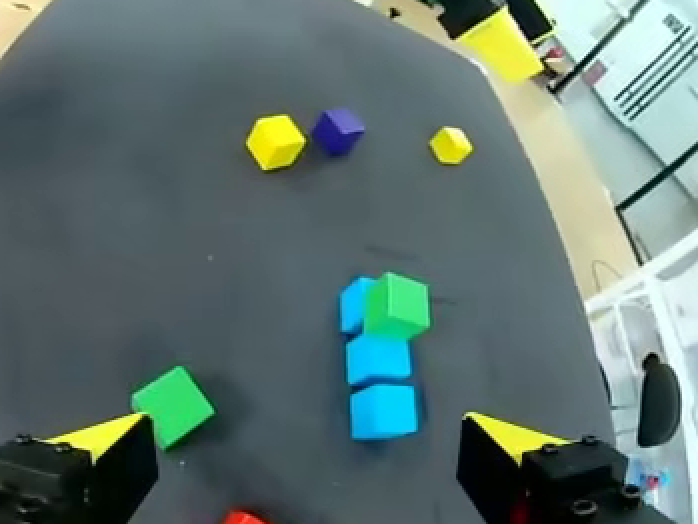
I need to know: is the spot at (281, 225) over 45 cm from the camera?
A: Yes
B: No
B: No
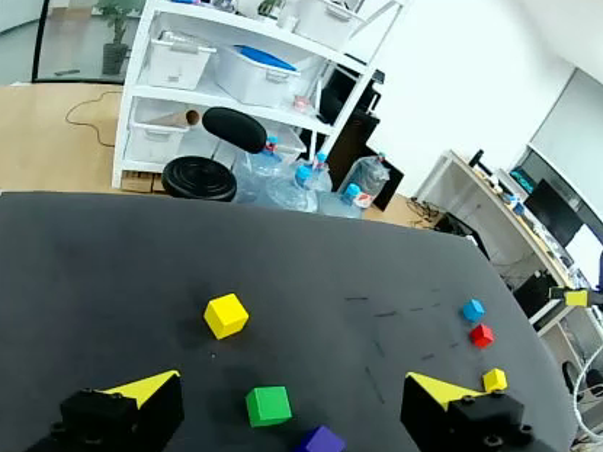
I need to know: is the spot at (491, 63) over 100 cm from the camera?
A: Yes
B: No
A: Yes
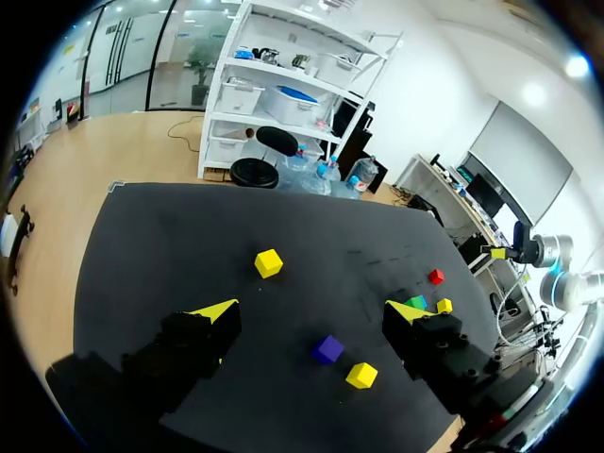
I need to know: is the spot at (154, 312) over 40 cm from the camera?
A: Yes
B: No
B: No
